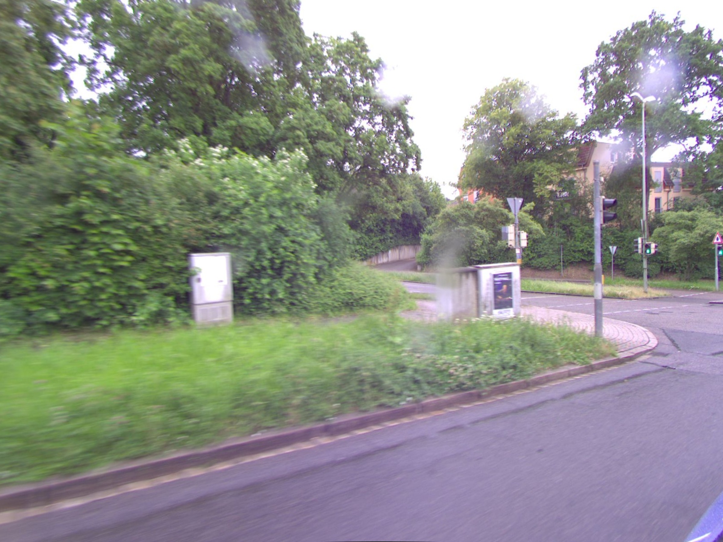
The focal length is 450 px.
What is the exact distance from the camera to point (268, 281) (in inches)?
387

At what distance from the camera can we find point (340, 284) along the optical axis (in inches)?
461

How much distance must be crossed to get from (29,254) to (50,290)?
2.11 ft

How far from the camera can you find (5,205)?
7.48m

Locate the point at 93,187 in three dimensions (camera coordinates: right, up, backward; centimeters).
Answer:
(-461, 139, -795)

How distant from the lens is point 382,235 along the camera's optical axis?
165 feet

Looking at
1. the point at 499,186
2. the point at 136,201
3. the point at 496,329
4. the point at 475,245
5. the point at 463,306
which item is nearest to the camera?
the point at 496,329

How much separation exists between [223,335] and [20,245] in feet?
14.2

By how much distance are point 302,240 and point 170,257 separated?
9.52 ft

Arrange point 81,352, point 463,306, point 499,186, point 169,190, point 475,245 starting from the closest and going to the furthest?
point 81,352, point 463,306, point 169,190, point 475,245, point 499,186

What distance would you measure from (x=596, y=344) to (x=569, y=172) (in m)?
43.4

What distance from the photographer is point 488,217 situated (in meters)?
31.3

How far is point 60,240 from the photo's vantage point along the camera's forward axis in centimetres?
776

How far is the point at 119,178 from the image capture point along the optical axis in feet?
27.2

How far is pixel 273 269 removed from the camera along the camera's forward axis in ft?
34.7

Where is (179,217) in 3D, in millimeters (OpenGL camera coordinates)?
(-3552, 1011, -8974)

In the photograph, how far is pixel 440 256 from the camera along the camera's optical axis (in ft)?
145

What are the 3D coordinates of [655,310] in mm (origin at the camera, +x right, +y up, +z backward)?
(10580, -1389, -15641)

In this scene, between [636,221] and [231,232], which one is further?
[636,221]

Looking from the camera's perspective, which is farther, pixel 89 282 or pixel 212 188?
pixel 212 188

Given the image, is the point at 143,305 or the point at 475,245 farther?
the point at 475,245

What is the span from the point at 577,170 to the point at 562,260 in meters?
8.17

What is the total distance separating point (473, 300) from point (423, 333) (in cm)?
161
